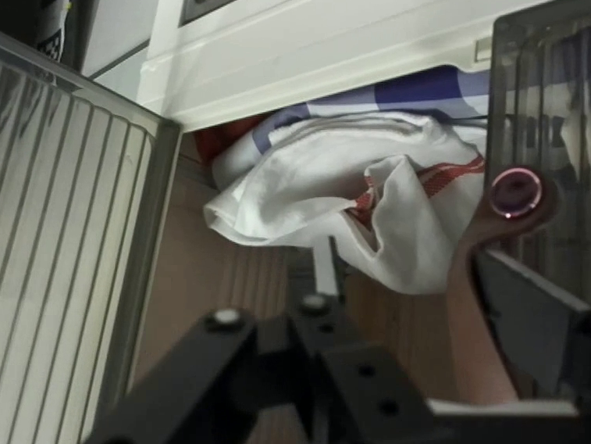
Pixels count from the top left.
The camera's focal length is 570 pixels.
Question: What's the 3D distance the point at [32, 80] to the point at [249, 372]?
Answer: 213 mm.

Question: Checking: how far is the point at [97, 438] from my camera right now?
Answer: 88 mm.

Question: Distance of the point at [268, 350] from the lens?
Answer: 118 mm.

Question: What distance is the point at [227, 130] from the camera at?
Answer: 340 mm.

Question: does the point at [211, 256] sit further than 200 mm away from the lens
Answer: Yes.

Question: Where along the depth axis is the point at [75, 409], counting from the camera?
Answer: 284 mm.

